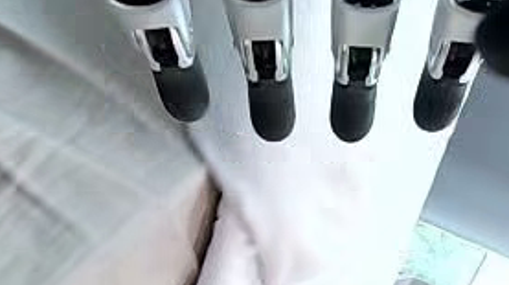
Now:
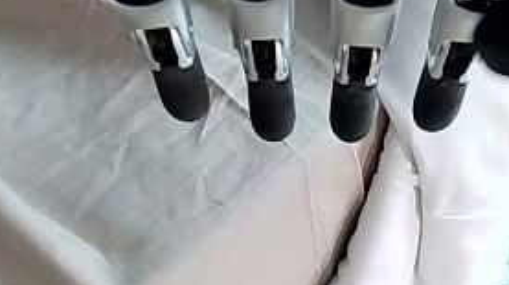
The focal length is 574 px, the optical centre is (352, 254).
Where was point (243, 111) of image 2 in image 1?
[35, 195]
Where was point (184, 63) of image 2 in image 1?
on the gripper
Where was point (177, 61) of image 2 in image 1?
on the gripper
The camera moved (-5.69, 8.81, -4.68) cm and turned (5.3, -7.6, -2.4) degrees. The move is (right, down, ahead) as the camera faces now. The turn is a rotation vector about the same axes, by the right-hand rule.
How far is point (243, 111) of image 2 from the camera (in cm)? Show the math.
Same point in image 1: (35, 195)
Lens distortion: small
Without the rotation = (35, 195) rotated by (-5.3, 7.6, 2.4) degrees = (131, 239)
Disparity in y = 239 − 111 = 128 px
Pixels from centre = 239 − 254 = -15 px
Depth = (focal length × move down − pixels from centre × move ahead) / disparity = (574 × 8.81 − (-15) × (-4.68)) / 128 = (5056.94 − 70.2) / 128 = 4986.74 / 128 = 39.0 cm
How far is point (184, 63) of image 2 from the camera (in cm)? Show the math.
Same point in image 1: it moves with the camera, so can't triangulate
Estimated depth ≈ 14.3 cm
